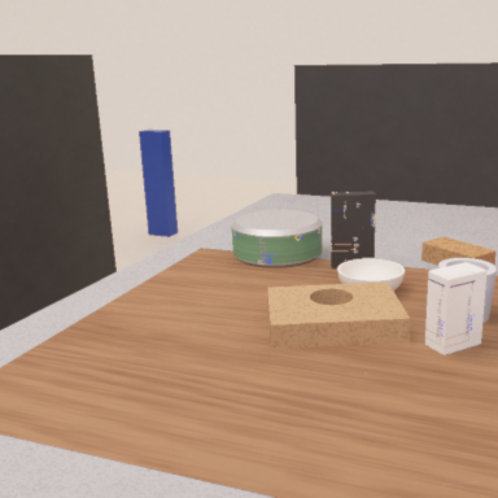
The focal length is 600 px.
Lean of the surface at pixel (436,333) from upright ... 0 deg
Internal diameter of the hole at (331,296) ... 0.031 m
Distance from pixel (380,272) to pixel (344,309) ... 0.108 m
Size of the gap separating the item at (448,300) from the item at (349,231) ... 0.144 m
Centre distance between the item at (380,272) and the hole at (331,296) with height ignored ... 0.067 m
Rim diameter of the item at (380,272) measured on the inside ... 0.050 m
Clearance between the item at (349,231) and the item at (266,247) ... 0.017 m
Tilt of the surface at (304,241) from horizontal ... 90 deg
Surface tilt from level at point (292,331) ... 89 deg
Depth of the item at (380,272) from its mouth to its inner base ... 0.013 m
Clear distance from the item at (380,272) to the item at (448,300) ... 0.074 m
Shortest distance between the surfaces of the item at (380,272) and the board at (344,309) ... 0.004 m
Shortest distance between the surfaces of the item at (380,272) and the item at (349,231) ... 0.025 m
